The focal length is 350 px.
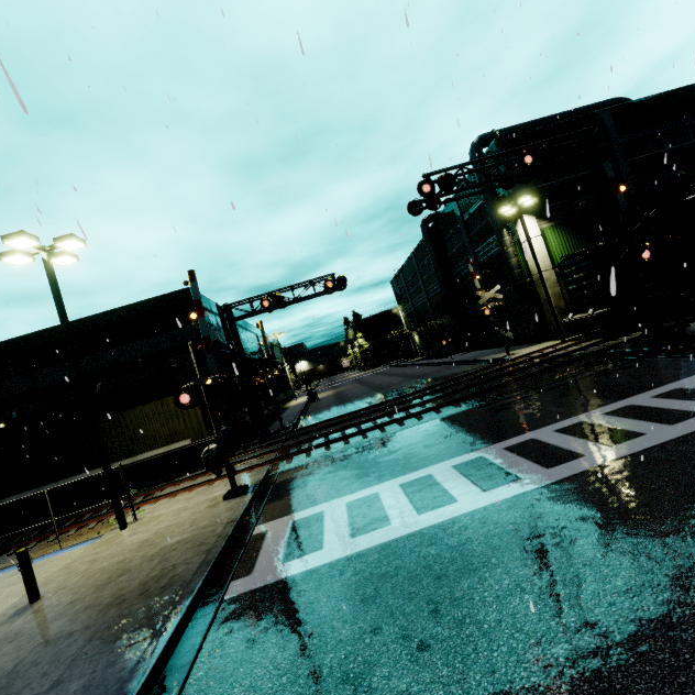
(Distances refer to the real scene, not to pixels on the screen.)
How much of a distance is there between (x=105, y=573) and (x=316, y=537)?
5328mm

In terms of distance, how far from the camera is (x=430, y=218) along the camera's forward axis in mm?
39583

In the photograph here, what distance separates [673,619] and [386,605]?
306 cm

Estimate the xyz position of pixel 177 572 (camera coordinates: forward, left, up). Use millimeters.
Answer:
(7089, 3449, -4571)

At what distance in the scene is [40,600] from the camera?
7826 mm

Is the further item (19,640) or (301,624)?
(19,640)

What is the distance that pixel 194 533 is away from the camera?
29.6 feet

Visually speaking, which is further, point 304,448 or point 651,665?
point 304,448

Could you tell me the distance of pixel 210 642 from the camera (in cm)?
508

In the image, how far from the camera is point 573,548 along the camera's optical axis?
470 centimetres

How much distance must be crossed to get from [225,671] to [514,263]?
27.1 metres

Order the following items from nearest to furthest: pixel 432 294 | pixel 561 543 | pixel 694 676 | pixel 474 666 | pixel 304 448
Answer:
pixel 694 676
pixel 474 666
pixel 561 543
pixel 304 448
pixel 432 294

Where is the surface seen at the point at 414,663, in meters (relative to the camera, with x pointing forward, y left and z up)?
(3.74, -0.71, -3.38)

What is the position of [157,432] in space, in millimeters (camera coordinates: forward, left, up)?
(18197, 9855, -4449)

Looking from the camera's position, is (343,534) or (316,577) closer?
(316,577)

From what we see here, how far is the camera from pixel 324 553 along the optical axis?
655 centimetres

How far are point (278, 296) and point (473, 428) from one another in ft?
47.7

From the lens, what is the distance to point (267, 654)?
451 cm

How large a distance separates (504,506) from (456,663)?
3170 millimetres

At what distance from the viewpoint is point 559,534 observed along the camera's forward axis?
16.6 ft

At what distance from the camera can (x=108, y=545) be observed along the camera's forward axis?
10274mm

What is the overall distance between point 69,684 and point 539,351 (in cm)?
2363

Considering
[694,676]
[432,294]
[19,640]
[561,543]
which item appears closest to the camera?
[694,676]
